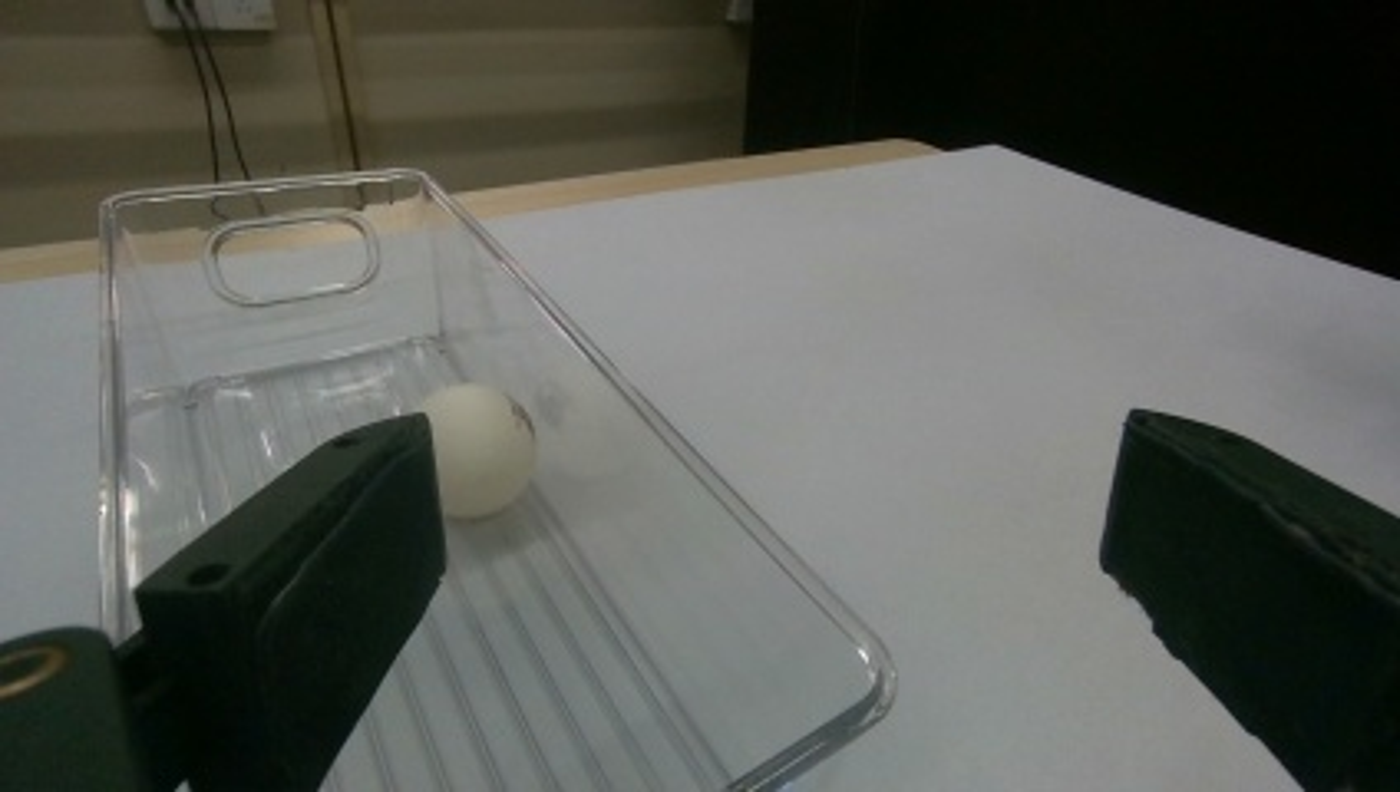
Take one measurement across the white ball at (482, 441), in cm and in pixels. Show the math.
True span: about 4.0 cm
Opposite edges: (472, 384), (496, 514)
Apparent span = sqrt((496 - 472)^2 + (514 - 384)^2) = 132 px
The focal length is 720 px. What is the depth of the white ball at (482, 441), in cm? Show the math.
Depth = focal length * true span / apparent span = 720 * 4.0 / 132 = 21.8 cm
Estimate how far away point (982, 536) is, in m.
0.243
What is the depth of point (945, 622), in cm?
21.2
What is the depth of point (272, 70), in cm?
122.9
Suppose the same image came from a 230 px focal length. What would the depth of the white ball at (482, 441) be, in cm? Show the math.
Depth = focal length * true span / apparent span = 230 * 4.0 / 132 = 7.0 cm
